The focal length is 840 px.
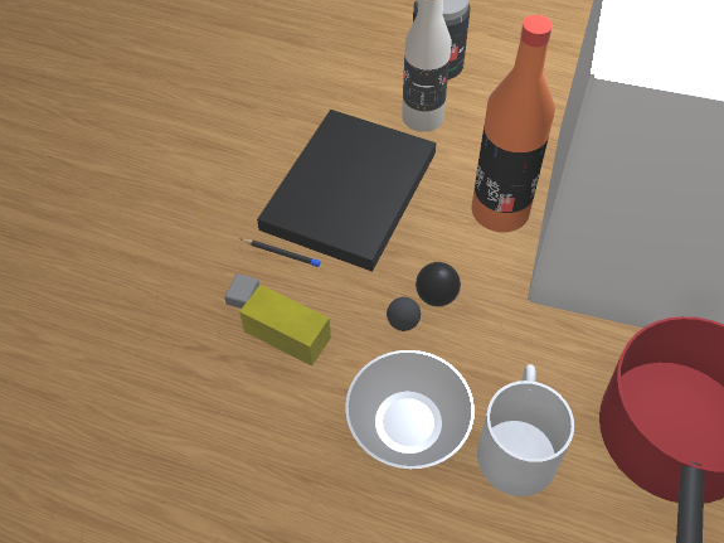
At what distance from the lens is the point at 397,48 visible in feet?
4.160

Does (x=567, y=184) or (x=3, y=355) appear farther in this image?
(x=3, y=355)

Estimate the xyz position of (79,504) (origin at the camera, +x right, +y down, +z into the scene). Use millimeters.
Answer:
(-289, 239, 872)

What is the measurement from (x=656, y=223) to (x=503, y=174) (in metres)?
0.204

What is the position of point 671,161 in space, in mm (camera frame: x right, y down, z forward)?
(286, -101, 763)

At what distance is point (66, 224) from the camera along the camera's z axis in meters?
1.078

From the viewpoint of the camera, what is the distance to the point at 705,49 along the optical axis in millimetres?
729

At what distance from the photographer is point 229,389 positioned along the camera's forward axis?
0.944 metres

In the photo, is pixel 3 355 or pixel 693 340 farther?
pixel 3 355

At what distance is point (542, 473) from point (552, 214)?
0.262 m

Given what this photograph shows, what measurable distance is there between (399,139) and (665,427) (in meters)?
0.495

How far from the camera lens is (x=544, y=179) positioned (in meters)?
1.116

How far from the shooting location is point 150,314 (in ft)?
3.283

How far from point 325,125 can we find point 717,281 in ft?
1.781

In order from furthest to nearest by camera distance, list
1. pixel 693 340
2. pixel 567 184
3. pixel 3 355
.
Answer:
pixel 3 355 > pixel 693 340 > pixel 567 184

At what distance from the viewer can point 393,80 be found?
48.35 inches

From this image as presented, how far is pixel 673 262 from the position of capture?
876mm
